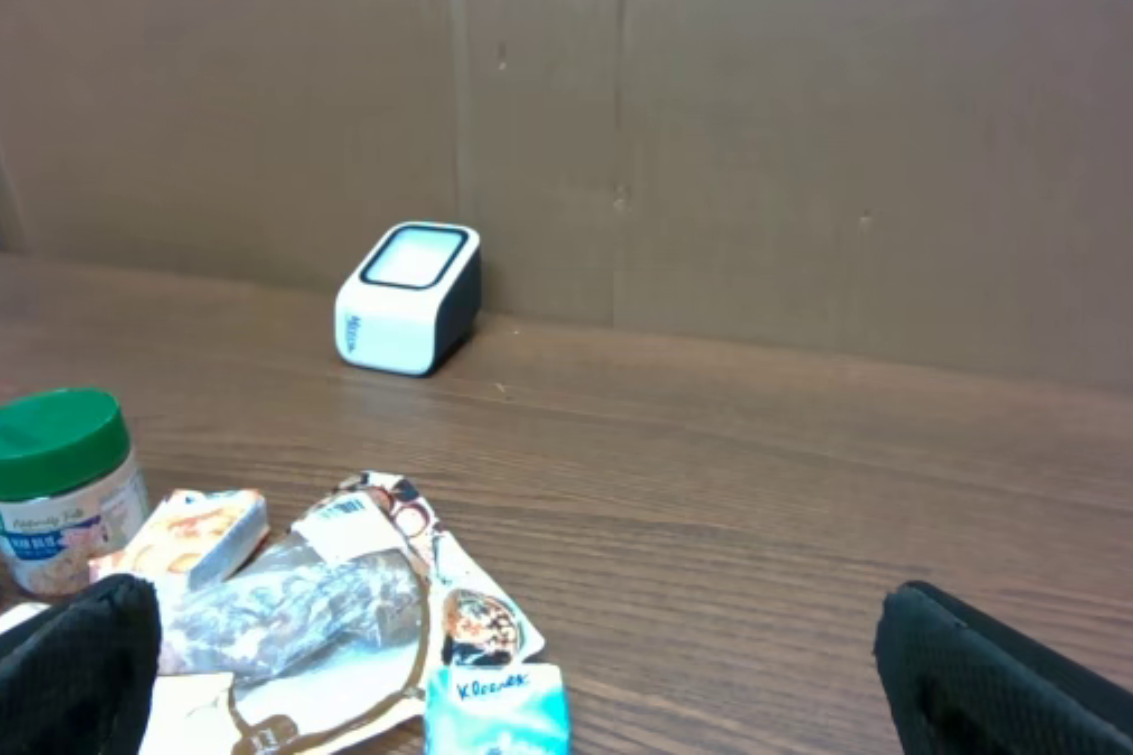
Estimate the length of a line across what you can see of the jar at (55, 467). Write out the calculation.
Physical size ≈ 8.7 cm
Edges: (29, 398), (89, 557)
Size in pixels = √((89 − 29)² + (557 − 398)²) = 170 px
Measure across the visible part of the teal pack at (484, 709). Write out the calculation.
Physical size ≈ 5.0 cm
Edges: (428, 709), (565, 709)
Size in pixels = 565 − 428 = 137 px
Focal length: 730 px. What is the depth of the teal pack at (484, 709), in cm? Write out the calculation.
Distance from the camera = focal length × physical size / size in pixels = 730 × 5.0 / 137 = 26.6 cm
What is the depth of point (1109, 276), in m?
0.514
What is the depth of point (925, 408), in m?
0.516
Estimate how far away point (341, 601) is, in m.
0.314
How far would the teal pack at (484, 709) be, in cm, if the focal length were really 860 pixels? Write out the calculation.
Distance from the camera = focal length × physical size / size in pixels = 860 × 5.0 / 137 = 31.4 cm
